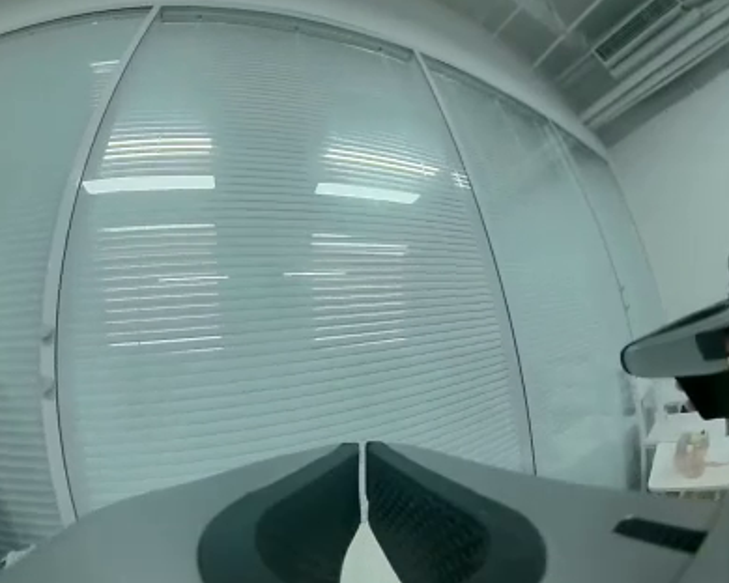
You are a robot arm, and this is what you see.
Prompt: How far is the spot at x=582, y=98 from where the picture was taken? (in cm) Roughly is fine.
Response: ~224 centimeters

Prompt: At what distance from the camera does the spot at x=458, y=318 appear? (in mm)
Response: ~723 millimeters

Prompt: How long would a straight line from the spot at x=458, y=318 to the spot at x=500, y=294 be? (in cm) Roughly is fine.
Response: ~20 centimeters

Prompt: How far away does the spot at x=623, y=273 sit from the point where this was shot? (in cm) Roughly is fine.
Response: ~139 centimeters

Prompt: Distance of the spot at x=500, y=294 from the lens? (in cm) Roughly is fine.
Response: ~81 centimeters

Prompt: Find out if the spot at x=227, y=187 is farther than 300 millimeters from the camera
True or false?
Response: true

